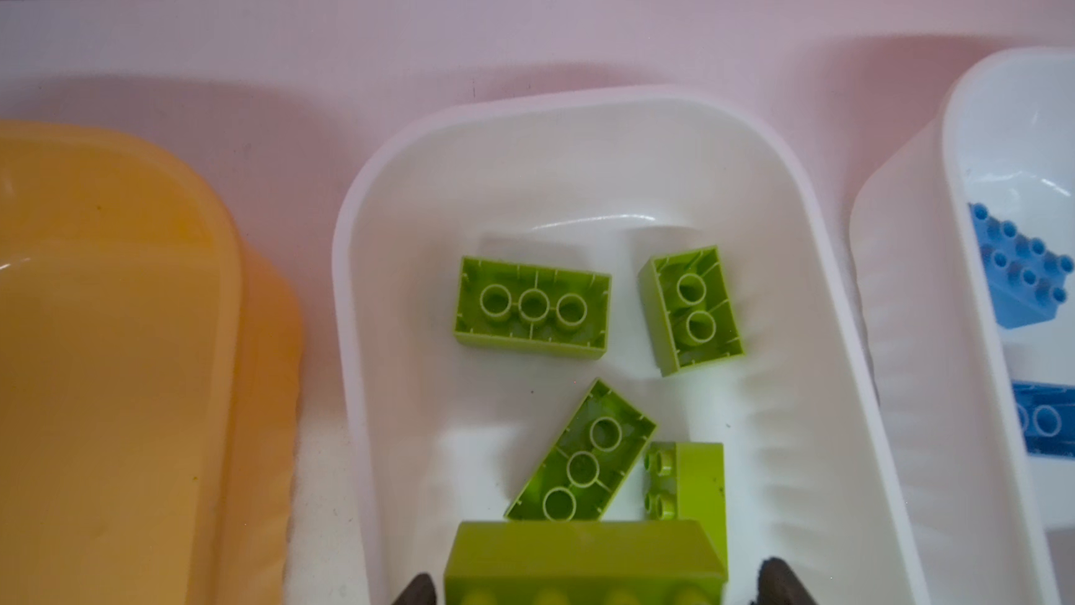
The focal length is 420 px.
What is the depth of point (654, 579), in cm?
7.8
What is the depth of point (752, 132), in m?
0.15
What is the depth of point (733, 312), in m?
0.19
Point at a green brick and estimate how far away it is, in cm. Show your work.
Location: (570, 489)
Edge pixels: (551, 447), (616, 490)
Apparent size = √((616 − 551)² + (490 − 447)²) = 78 px
Actual size ≈ 3.1 cm
Distance from the camera = focal length × actual size ÷ apparent size = 420 × 3.1 ÷ 78 = 16.7 cm
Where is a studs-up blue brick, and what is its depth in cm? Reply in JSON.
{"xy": [1025, 269], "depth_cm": 19.8}
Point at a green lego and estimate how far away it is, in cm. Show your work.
Location: (525, 308)
Edge pixels: (457, 299), (608, 316)
Apparent size = √((608 − 457)² + (316 − 299)²) = 152 px
Actual size ≈ 6.4 cm
Distance from the camera = focal length × actual size ÷ apparent size = 420 × 6.4 ÷ 152 = 17.7 cm
